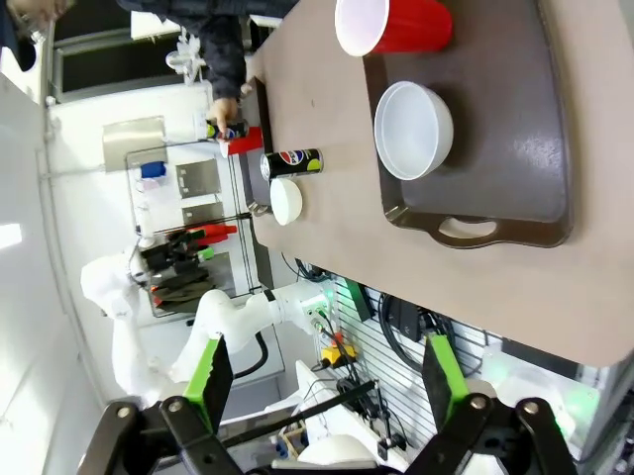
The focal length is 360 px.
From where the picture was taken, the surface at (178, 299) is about 439cm away.
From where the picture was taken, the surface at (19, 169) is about 261cm away.
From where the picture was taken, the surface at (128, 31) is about 339cm away.
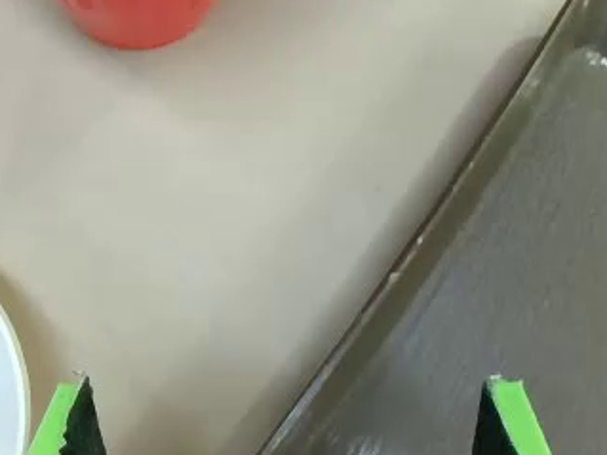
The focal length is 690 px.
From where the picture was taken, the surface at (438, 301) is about 26cm away.
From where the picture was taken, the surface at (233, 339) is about 25cm away.
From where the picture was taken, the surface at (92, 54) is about 26cm away.
